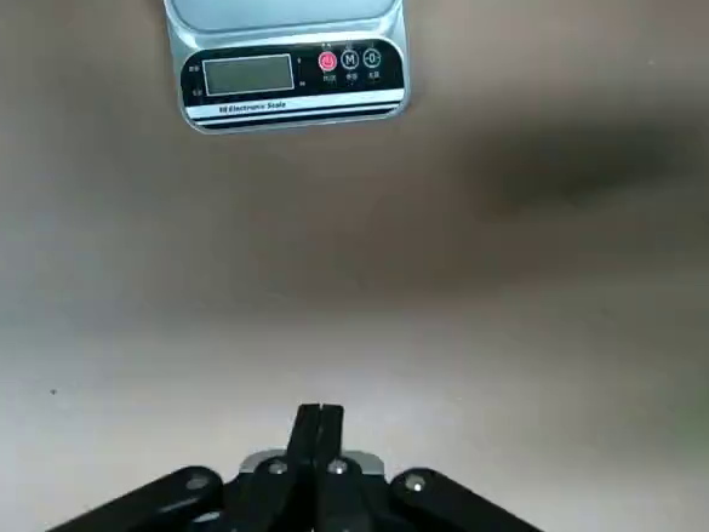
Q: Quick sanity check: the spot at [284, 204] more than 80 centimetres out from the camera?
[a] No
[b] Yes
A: a
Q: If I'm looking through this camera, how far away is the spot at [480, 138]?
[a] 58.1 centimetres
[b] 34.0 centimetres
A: b
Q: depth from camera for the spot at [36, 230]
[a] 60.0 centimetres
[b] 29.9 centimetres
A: b
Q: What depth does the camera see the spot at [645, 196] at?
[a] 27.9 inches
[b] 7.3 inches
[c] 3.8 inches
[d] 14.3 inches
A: d
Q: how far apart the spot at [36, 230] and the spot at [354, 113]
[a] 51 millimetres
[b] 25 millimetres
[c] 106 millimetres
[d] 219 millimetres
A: d
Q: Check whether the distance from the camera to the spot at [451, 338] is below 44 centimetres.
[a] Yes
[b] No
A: a
